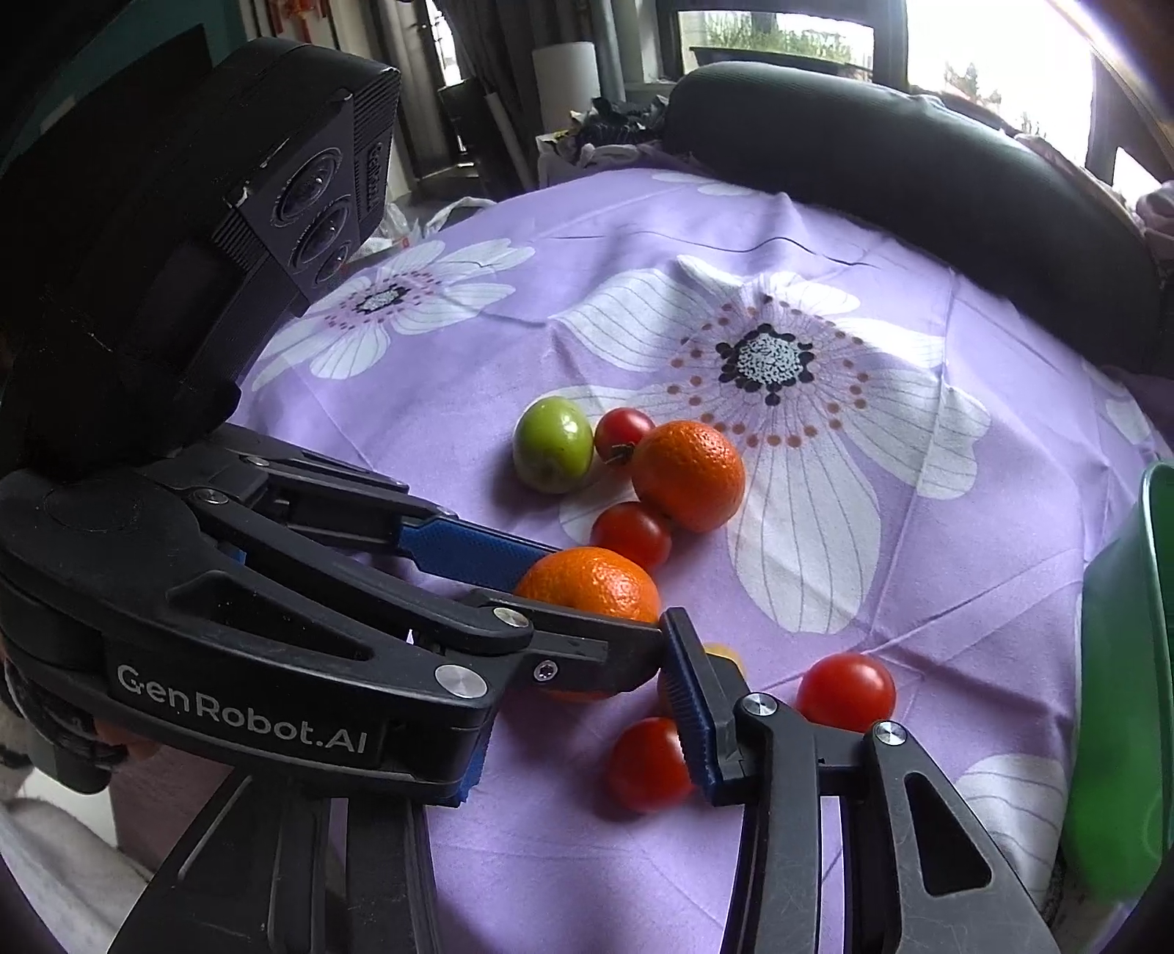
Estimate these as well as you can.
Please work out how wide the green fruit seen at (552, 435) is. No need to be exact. The real-world width of the green fruit seen at (552, 435) is close to 3 cm.
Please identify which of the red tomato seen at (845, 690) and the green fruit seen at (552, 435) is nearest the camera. Of the red tomato seen at (845, 690) and the green fruit seen at (552, 435), nearest the camera position is the red tomato.
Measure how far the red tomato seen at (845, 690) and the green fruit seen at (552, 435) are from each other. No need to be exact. The vector from the red tomato seen at (845, 690) to the green fruit seen at (552, 435) has a length of 13 cm.
